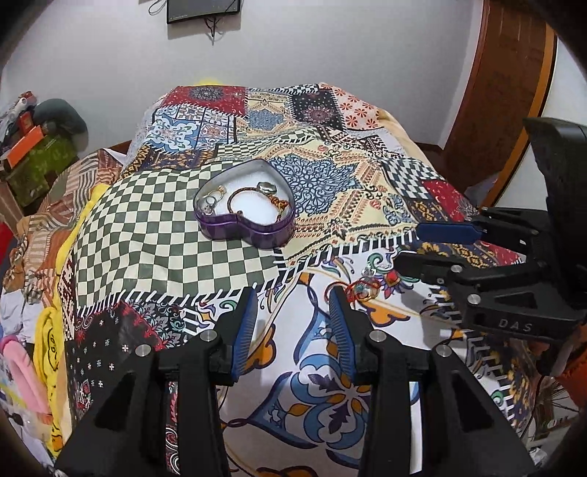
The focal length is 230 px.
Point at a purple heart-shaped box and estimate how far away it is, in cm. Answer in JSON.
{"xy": [227, 226], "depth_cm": 20.6}
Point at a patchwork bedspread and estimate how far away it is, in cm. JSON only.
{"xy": [143, 277], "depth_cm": 16.6}
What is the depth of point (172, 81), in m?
0.948
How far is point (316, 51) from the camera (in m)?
1.032
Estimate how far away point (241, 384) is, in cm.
11.6
